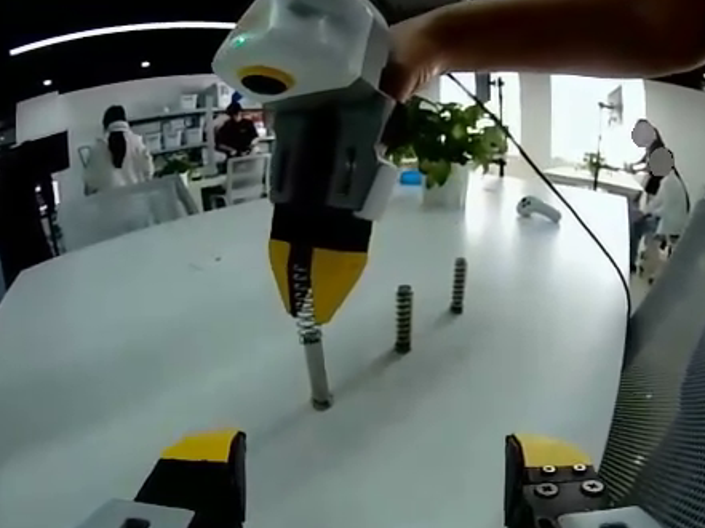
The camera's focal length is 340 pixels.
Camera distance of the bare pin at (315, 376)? Approx. 21.8 centimetres
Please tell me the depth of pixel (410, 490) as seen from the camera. Approx. 15.5 centimetres
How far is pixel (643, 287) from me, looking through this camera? Approx. 215.7 centimetres
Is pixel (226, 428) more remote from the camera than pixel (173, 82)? No
